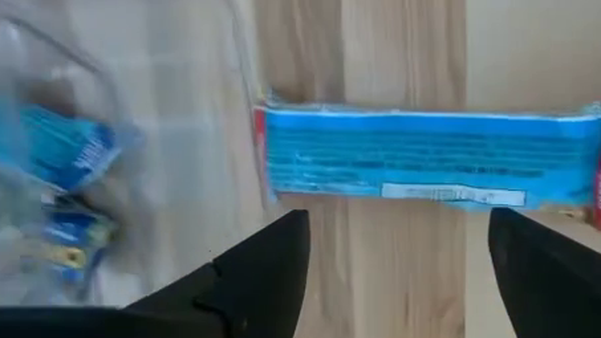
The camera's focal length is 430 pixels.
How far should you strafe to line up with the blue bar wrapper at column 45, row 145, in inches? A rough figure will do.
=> It's 6 inches to the left.
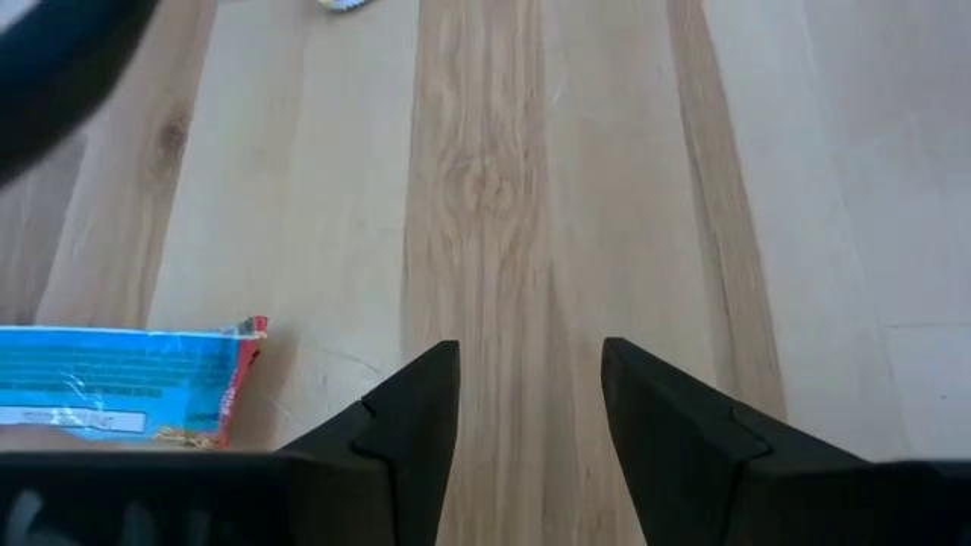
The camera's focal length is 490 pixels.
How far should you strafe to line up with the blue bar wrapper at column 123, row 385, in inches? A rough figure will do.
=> It's 5 inches to the left.
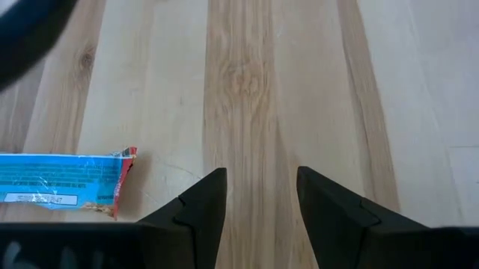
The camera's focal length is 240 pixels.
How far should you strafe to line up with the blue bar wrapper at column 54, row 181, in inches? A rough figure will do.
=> It's 5 inches to the left.
